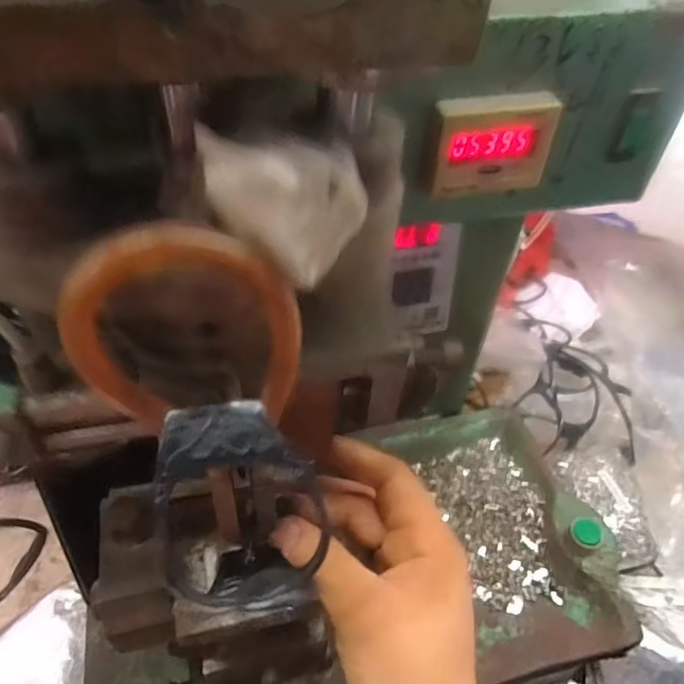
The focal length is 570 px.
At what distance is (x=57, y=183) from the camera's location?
15.2 cm

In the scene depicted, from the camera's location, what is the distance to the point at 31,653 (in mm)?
416

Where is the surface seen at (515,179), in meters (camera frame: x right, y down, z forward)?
(0.071, -0.067, 0.238)

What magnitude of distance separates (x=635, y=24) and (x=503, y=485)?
13.52 inches

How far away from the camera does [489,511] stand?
17.46 inches

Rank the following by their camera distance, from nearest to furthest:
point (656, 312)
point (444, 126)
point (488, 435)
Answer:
point (444, 126) < point (488, 435) < point (656, 312)

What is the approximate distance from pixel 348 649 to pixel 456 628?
4.8 cm

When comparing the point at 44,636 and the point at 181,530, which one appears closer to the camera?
the point at 181,530

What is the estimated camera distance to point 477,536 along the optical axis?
1.420 ft

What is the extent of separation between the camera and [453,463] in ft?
1.566

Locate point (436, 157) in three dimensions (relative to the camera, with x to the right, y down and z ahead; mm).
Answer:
(36, -71, 219)

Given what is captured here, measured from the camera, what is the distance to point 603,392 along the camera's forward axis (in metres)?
0.643

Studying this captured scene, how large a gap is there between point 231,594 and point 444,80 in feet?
0.785

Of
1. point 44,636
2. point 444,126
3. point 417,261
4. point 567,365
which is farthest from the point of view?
point 567,365

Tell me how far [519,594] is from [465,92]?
34.2 cm

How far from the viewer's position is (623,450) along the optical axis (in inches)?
23.16

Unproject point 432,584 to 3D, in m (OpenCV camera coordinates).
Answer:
(0.039, 0.106, 0.250)

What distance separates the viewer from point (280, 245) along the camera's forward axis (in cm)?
13.8

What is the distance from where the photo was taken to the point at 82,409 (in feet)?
0.700

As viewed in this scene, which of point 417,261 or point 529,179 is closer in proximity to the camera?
point 529,179

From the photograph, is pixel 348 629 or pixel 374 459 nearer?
pixel 348 629

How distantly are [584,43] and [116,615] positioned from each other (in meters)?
0.316

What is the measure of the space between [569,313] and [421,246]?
45.9cm
